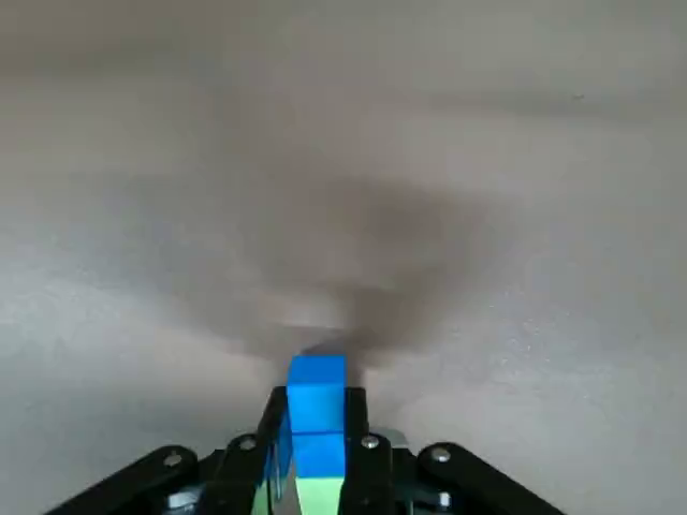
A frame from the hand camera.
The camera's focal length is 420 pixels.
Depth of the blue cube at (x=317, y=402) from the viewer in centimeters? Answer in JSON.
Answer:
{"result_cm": 13.7}
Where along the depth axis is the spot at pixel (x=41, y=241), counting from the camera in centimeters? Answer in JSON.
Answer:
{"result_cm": 15.7}
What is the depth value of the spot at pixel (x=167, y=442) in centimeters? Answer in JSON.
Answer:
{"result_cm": 17.6}
